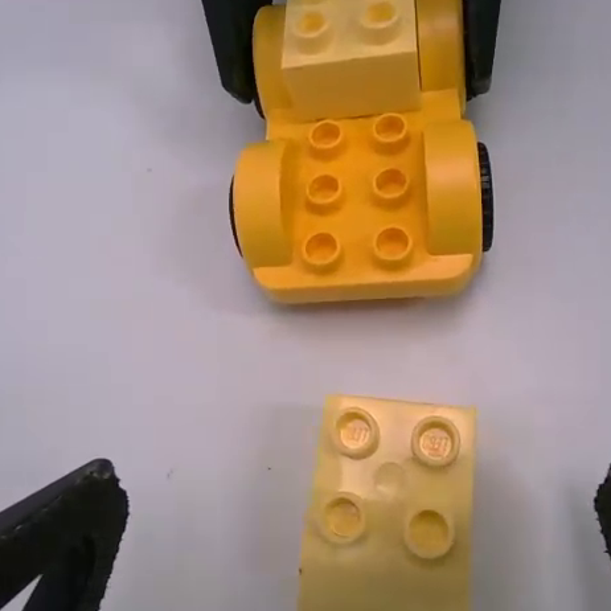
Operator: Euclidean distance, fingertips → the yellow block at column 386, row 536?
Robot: 0.5 inches away.
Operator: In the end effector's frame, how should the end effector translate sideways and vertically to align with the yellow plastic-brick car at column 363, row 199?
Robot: Move 0.1 inches right and 1.6 inches up.
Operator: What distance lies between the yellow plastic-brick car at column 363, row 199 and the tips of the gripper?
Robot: The gap is 2.6 inches.
